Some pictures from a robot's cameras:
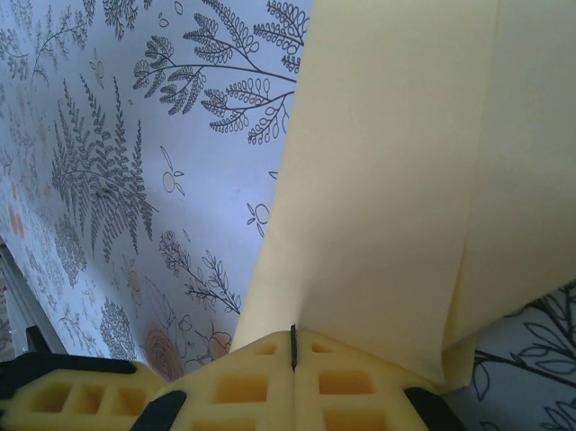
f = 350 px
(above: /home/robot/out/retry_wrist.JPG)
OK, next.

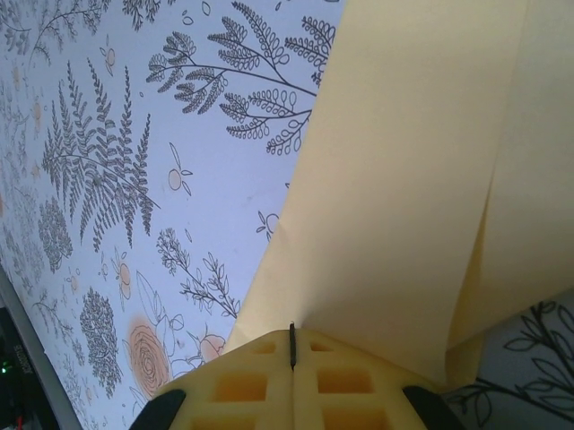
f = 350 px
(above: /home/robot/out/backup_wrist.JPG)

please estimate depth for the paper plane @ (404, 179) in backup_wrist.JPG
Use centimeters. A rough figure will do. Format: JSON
{"value_cm": 7}
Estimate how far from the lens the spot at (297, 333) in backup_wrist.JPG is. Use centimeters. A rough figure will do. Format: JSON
{"value_cm": 9}
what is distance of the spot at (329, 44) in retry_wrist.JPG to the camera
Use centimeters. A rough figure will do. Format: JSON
{"value_cm": 7}
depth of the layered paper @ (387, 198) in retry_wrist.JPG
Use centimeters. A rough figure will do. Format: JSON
{"value_cm": 7}
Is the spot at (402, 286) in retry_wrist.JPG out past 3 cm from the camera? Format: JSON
{"value": true}
